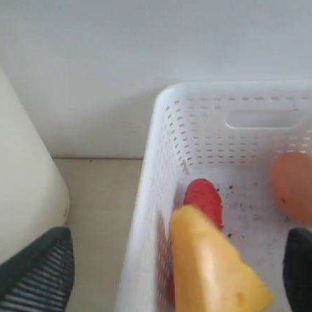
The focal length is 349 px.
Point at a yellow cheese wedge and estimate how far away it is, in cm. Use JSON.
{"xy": [215, 276], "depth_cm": 18.2}
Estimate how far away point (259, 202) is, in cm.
27.0
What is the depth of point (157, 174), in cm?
21.1
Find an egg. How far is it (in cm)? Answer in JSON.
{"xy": [304, 188], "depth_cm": 23.9}
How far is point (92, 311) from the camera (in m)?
0.241
